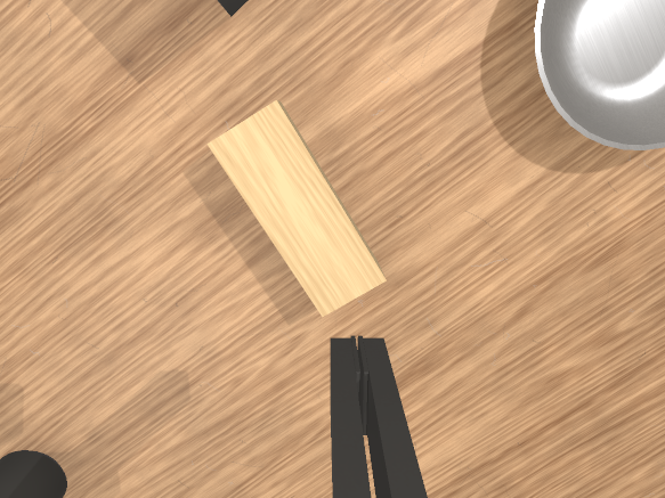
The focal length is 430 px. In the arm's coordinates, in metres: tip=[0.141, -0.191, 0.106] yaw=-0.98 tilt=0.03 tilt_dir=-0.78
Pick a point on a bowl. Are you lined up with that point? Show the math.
Bowl: pixel (617, 46)
Spot straight below the gripper: (335, 250)
Offset right in the image ≈ 0.167 m
Offset up in the image ≈ 0.114 m
Image right, in the arm's axes = (cos(yaw), sin(yaw)) = (cos(-0.98), sin(-0.98)) = (0.557, -0.830)
Image up, in the arm's axes = (-sin(yaw), cos(yaw)) = (0.830, 0.557)
Move = offset right * image right + offset up * image up = 0.167 * (0.557, -0.830) + 0.114 * (0.830, 0.557) = (0.188, -0.075) m
Target = tip + move = (0.141, -0.191) + (0.188, -0.075) = (0.329, -0.266) m
Length of the move = sqrt(0.188^2 + (-0.075)^2) = 0.202 m
Lined up (within 0.02 m)? 0.202 >= 0.02, so no
